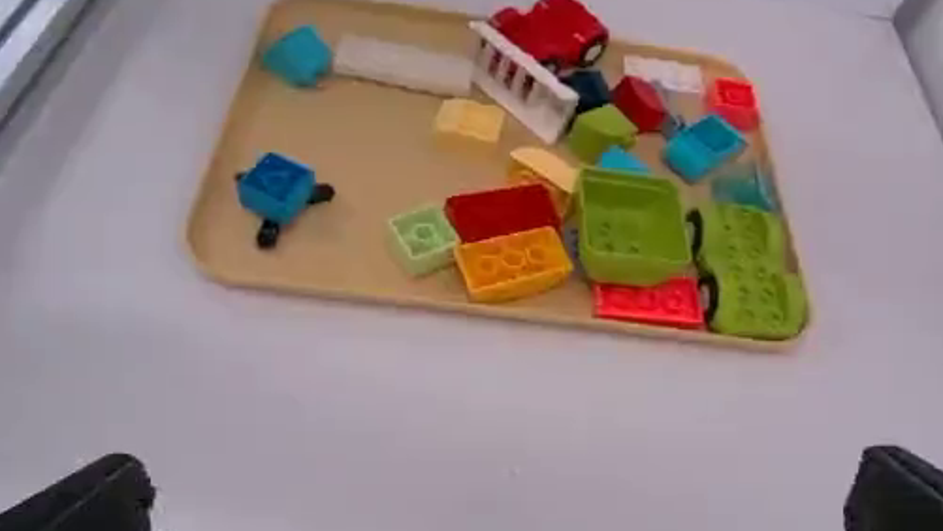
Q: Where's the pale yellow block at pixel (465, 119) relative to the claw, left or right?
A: Left
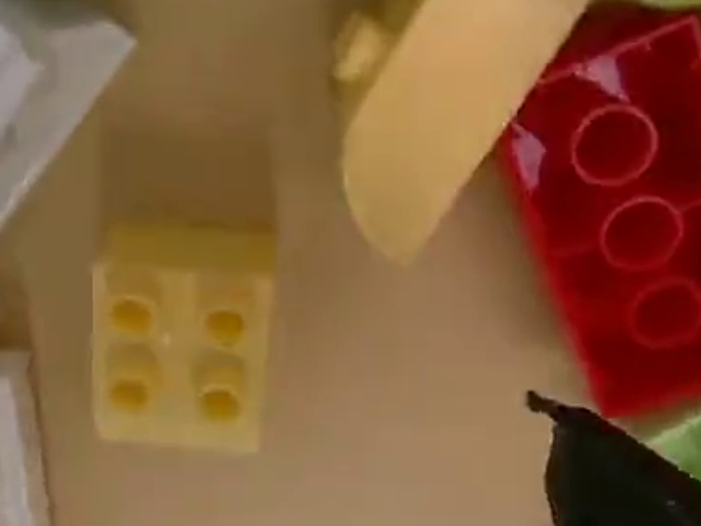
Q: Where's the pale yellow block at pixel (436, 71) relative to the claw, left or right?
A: Right
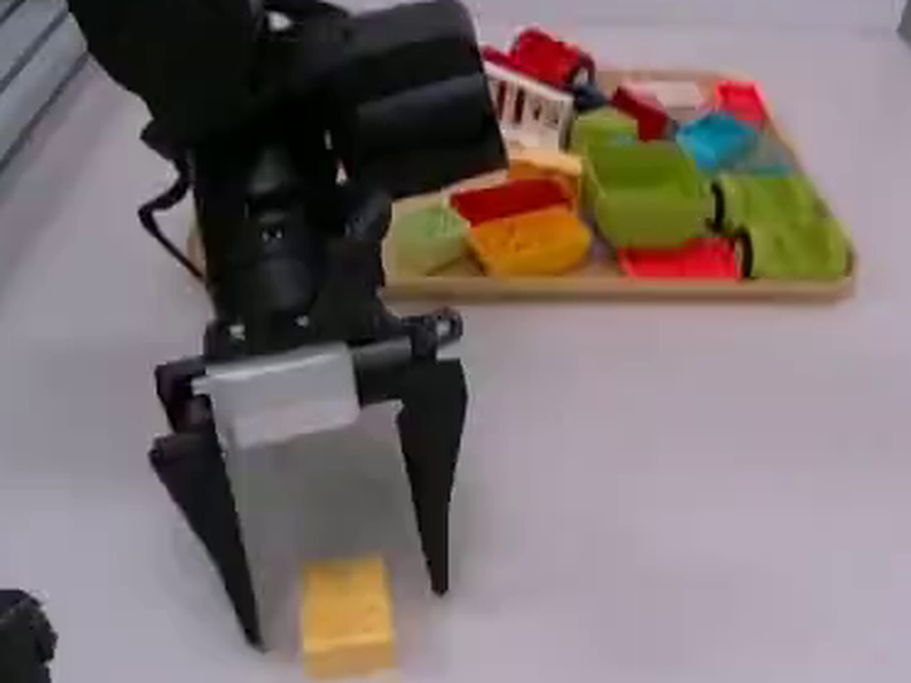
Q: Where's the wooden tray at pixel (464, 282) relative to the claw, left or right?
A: Left
